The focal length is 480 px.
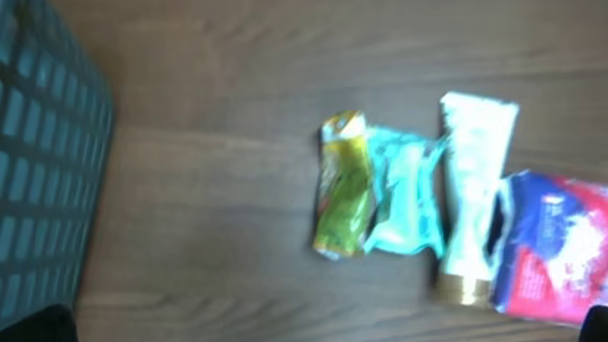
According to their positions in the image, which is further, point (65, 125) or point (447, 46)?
point (447, 46)

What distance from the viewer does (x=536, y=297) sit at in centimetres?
42.2

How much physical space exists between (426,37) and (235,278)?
32.4cm

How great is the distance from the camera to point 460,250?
0.429m

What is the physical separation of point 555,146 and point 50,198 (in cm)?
47.8

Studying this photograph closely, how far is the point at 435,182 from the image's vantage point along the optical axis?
18.86 inches

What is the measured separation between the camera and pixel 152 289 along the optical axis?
1.545 feet

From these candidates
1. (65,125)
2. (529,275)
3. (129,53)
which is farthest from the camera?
(129,53)

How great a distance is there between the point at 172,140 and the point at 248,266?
15.0 centimetres

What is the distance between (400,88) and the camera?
1.657 feet

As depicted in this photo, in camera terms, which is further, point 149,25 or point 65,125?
point 149,25

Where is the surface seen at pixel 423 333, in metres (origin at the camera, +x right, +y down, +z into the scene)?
(0.119, 0.162, 0.471)

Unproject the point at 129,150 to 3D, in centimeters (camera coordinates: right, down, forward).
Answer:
(-17.6, -2.1, 48.9)

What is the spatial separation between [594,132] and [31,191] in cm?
52.8

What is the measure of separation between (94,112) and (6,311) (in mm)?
172

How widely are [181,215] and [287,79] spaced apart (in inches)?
6.93

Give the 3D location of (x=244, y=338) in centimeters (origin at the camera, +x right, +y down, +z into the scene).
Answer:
(-5.7, 16.2, 46.6)

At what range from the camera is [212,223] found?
1.578 feet

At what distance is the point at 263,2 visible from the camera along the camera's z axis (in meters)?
0.515

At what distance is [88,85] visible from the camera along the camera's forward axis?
38.7cm

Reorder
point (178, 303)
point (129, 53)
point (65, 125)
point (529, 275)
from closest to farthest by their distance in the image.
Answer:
point (65, 125)
point (529, 275)
point (178, 303)
point (129, 53)

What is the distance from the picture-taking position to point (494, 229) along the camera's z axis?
44.9 cm

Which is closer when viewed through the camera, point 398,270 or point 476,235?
point 476,235
